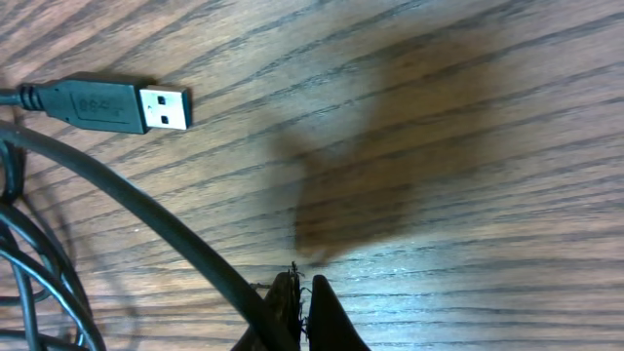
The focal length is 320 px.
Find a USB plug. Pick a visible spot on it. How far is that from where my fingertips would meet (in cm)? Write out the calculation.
Where the fingertips would meet: at (308, 290), depth: about 9.5 cm
USB plug: at (109, 102), depth: about 9.6 cm
Ahead = object depth - fingertip depth = 9.6 - 9.5 = 0.1 cm
Right of the fingertips: about -6.1 cm
Down from the fingertips: about -5.7 cm
Total distance = sqrt(ahead^2 + right^2 + down^2) = sqrt(0.1^2 + (-6.1)^2 + (-5.7)^2) = 8.3 cm
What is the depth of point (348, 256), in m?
0.104
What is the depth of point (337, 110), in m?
0.088
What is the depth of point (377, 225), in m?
0.097
